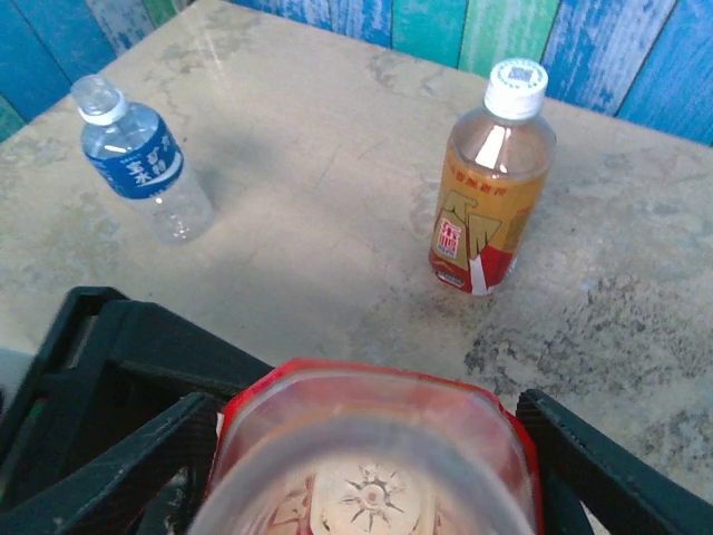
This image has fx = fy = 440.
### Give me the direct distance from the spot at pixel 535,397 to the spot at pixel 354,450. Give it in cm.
About 3.8 centimetres.

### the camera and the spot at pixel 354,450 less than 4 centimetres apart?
No

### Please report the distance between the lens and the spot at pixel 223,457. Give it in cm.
I'd estimate 8.1 centimetres.

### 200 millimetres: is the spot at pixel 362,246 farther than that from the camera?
Yes

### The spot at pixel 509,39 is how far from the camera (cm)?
It's 48.0 centimetres away.

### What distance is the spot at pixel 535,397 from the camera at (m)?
About 0.087 metres.

